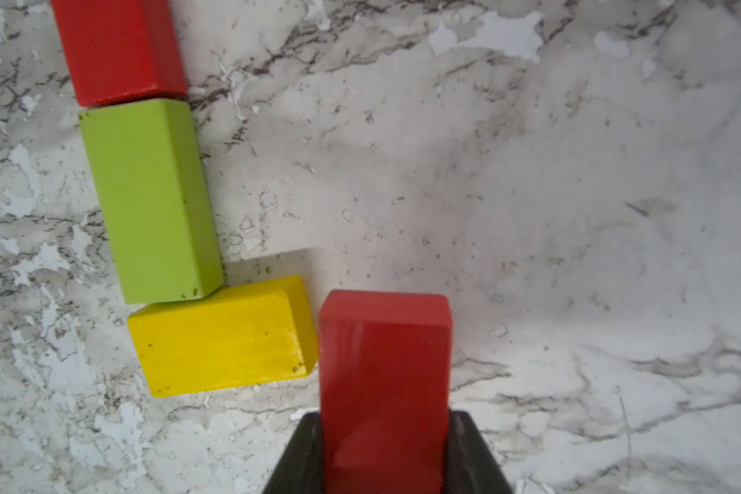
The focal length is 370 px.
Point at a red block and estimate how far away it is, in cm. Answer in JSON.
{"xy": [382, 333], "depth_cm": 7.7}
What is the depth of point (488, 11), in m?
0.109
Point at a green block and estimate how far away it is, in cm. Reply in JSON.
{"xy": [141, 146], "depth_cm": 11.4}
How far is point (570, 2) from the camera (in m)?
0.106
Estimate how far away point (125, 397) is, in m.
0.152
